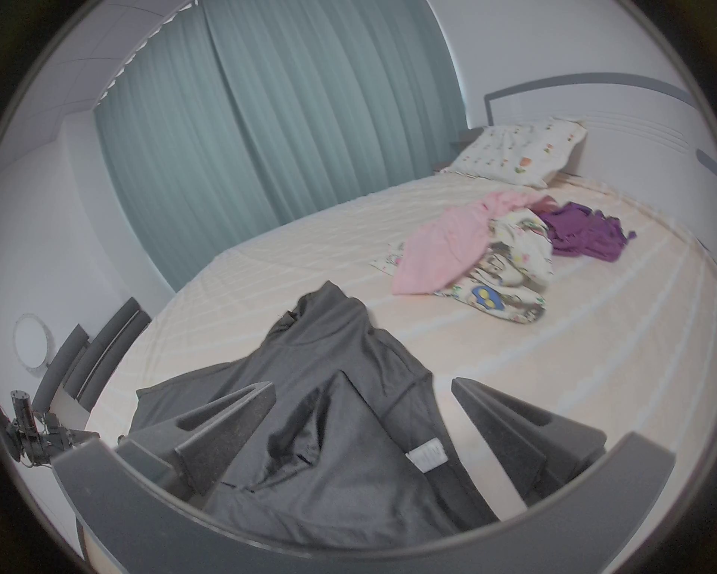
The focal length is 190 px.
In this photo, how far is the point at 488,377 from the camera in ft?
0.530

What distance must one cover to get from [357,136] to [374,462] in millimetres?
1573

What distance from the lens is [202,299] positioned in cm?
60.1

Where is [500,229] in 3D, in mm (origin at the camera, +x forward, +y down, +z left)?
(224, -80, -197)

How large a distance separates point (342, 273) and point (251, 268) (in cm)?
44.3

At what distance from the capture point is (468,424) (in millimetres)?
137

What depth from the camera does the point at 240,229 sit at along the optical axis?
1485mm

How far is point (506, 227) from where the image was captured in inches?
8.56

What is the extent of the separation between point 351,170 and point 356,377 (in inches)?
56.46

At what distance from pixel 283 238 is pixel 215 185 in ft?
3.581

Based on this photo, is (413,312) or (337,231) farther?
(337,231)

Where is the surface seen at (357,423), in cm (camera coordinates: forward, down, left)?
(16.4, 13.1, 0.0)

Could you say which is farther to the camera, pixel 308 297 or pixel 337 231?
pixel 337 231

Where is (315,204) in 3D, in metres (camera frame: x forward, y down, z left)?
(1.409, -0.639, 0.327)

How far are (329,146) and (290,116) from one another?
1.189 ft

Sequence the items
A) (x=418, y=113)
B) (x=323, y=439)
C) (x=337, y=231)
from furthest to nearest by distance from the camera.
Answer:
(x=418, y=113)
(x=337, y=231)
(x=323, y=439)

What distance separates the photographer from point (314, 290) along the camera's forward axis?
0.379 m

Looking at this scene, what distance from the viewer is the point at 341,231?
65.7 cm

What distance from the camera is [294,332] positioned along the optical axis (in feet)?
0.950

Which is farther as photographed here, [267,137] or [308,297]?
[267,137]

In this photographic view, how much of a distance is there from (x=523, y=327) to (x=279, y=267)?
0.595 m

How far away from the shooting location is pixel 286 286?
452 millimetres

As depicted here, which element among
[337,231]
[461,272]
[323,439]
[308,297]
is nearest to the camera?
[323,439]
